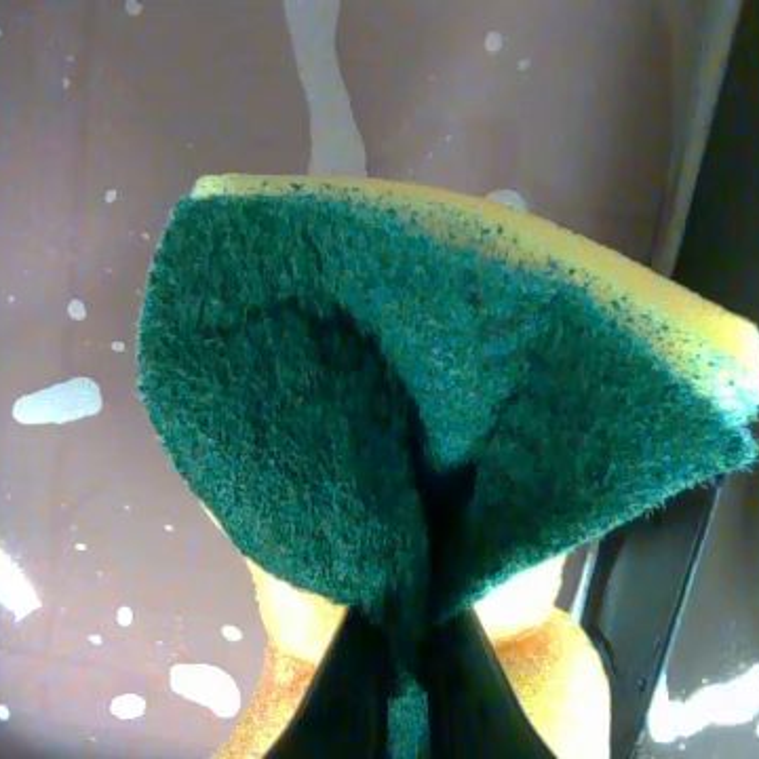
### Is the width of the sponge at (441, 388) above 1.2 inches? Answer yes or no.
yes

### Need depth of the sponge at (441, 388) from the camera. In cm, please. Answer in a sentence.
The sponge at (441, 388) is at a depth of 8.3 centimetres.

